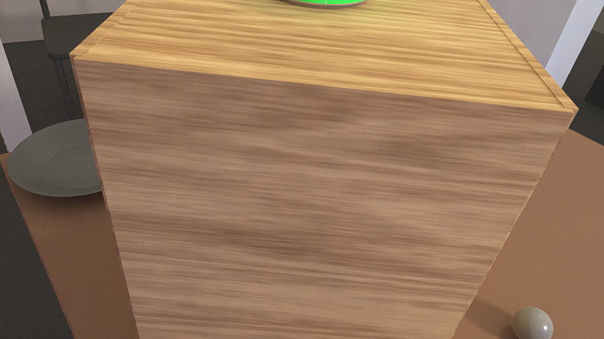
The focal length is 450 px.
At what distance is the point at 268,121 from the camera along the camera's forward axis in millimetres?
231

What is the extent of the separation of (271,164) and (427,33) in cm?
13.3

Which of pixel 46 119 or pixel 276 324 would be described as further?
pixel 46 119

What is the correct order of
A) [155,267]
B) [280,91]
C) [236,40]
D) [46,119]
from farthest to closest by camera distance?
[46,119] > [155,267] > [236,40] > [280,91]

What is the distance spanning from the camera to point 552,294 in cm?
54.6

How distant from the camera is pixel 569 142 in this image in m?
0.827

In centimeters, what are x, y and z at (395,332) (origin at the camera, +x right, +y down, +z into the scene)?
(7.1, 12.5, 34.4)

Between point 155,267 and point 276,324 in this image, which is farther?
point 276,324

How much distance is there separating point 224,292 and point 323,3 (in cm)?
21.2

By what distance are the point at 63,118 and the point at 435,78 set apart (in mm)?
2394

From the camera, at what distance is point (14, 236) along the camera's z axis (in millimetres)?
1648

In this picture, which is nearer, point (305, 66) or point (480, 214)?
point (305, 66)

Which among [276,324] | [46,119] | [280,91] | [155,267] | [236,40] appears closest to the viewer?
[280,91]

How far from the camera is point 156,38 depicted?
0.240 metres

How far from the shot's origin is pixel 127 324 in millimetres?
462

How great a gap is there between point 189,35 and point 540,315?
44.6cm

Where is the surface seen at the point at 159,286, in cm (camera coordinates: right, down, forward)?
(-10.2, 8.4, 32.2)

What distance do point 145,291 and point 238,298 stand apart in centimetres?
6.7

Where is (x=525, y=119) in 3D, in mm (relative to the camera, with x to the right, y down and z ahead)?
(111, -25, 223)

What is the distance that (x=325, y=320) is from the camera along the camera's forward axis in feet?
1.110

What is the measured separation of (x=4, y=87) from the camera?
5.306 ft

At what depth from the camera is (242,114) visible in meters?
0.229

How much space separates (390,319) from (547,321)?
237 mm
